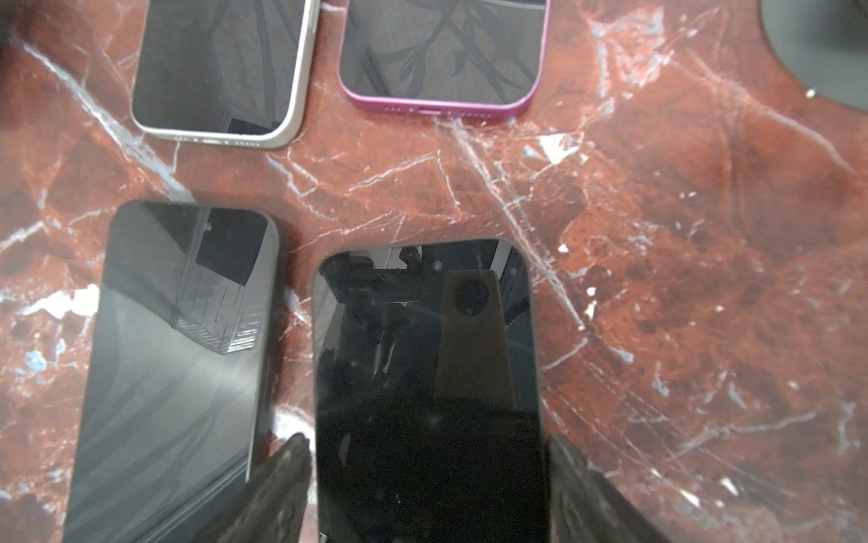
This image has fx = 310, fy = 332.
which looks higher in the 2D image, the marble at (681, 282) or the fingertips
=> the marble at (681, 282)
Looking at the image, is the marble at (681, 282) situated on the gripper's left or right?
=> right
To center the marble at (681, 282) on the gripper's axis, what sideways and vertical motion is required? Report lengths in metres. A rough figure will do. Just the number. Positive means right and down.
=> [0.08, -0.04]
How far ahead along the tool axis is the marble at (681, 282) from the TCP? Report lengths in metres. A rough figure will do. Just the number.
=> 0.02
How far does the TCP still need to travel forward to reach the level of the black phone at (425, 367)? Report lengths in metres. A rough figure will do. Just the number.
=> 0.01
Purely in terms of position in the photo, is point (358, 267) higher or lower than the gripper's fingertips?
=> higher
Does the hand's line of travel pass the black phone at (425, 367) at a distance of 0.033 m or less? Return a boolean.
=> true
